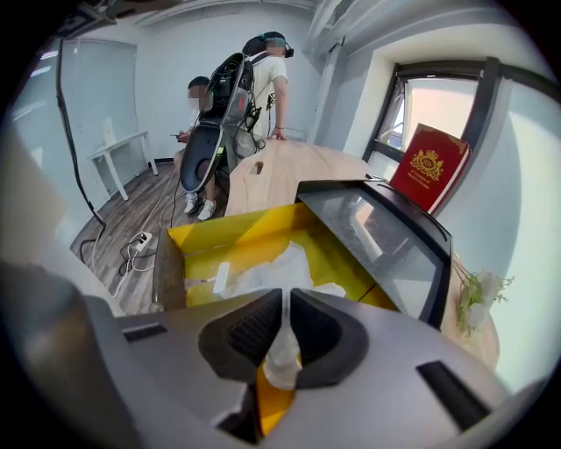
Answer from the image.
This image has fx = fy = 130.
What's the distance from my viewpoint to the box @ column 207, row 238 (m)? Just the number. 0.143
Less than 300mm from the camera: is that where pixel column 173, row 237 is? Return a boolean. true
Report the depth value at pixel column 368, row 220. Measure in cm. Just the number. 15.9
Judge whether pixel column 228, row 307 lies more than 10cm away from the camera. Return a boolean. false
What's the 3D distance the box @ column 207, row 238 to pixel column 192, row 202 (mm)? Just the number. 1273
